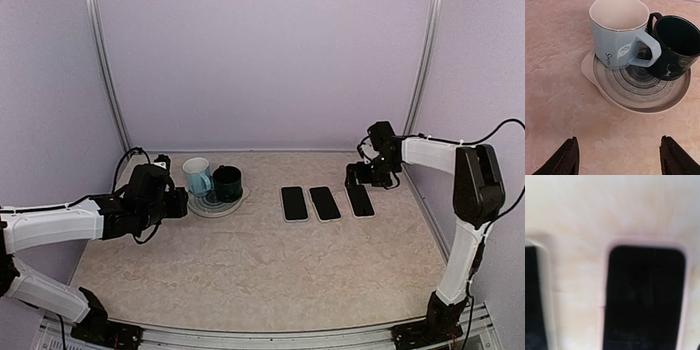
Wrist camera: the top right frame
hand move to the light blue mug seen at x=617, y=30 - 1mm to the left, 43mm up and 126mm forward.
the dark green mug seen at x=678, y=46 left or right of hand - Right.
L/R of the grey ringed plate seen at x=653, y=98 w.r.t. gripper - Right.
